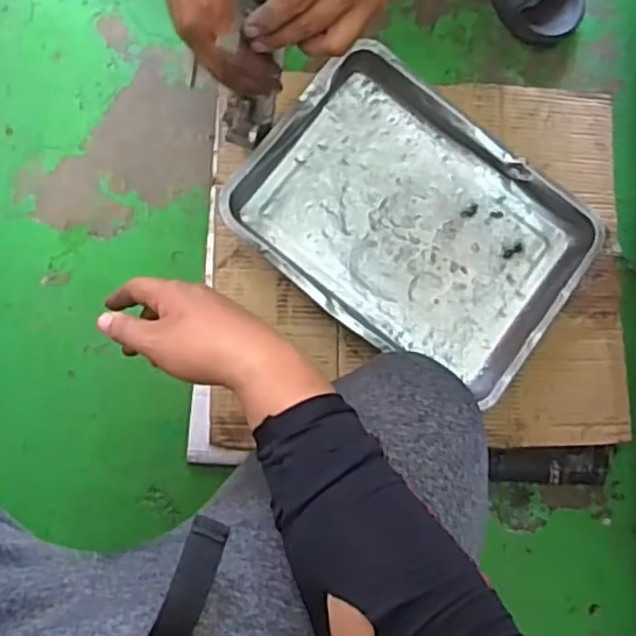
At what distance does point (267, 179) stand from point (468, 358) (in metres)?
0.322

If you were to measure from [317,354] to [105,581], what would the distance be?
401mm

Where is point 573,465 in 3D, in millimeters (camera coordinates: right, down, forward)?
(312, 180, 857)

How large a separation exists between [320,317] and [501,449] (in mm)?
271

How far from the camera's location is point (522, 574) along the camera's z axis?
853mm

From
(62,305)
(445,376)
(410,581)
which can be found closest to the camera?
(410,581)

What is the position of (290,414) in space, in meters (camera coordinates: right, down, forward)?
(-0.018, 0.062, 0.448)

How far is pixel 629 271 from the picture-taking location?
90.5cm

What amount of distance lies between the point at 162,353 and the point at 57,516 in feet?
1.334

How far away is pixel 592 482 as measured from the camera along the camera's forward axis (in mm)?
862

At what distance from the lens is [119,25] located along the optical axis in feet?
2.756

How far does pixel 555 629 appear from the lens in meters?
0.855

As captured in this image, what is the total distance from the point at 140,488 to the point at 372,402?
387mm

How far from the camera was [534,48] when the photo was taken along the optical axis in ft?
3.041

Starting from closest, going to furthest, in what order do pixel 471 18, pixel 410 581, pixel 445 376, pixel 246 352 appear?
pixel 410 581, pixel 246 352, pixel 445 376, pixel 471 18

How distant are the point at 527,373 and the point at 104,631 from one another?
0.585 metres

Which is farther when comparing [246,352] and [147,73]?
[147,73]

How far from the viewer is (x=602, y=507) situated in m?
0.865

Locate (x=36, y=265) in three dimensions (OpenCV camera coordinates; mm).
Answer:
(-330, -62, 801)

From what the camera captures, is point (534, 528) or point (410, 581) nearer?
point (410, 581)

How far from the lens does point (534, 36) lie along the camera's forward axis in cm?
88.7

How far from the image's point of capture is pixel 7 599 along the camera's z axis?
1.412 feet

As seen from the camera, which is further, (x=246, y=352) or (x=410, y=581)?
(x=246, y=352)
